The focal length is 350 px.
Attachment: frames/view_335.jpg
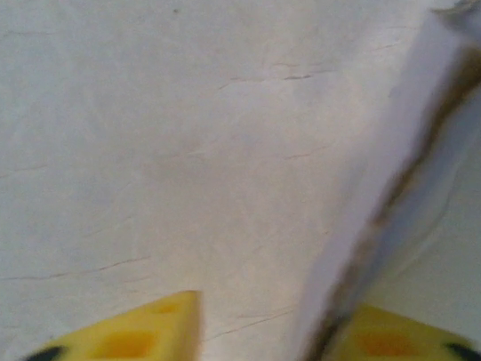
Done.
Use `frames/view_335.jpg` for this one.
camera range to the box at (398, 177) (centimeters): 11.9
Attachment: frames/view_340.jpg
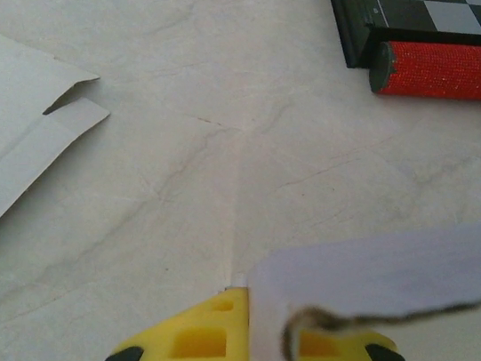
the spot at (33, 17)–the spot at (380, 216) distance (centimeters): 31.7
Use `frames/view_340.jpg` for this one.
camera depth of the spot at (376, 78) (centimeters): 27.0
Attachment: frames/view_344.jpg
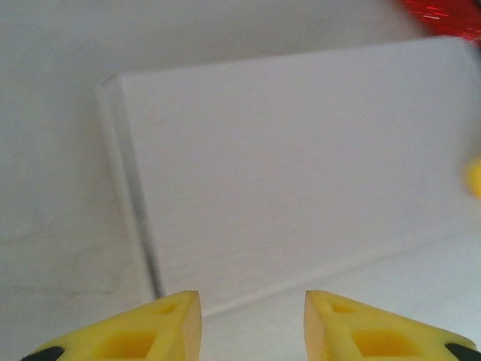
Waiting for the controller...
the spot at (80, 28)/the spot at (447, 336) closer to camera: spot at (447, 336)
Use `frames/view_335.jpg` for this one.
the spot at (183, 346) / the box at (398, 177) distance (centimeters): 8.9
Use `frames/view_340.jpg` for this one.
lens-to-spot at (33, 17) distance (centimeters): 29.4
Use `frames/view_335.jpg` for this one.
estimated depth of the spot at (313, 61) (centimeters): 12.1
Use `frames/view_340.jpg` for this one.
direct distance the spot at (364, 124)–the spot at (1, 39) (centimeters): 28.7
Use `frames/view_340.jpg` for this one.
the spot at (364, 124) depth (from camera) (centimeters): 26.0
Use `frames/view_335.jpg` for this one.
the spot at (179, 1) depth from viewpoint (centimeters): 11.4
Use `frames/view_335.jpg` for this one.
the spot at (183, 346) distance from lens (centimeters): 7.2
